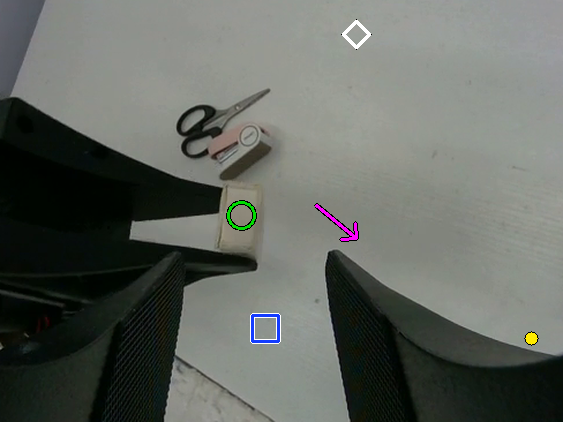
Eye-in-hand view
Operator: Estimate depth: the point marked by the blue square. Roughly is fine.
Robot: I'd say 0.43 m.
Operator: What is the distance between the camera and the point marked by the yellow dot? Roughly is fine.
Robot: Roughly 0.33 m from the viewpoint.
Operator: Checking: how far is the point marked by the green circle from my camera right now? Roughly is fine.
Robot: It's about 0.20 m away.
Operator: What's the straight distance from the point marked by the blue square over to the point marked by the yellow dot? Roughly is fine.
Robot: About 0.22 m apart.
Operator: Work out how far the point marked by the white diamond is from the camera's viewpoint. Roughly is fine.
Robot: It's roughly 0.43 m from the lens.
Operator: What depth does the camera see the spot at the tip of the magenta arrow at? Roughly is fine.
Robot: The depth is 0.40 m.
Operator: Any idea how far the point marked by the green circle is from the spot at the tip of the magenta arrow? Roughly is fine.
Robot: I'd say 0.22 m.
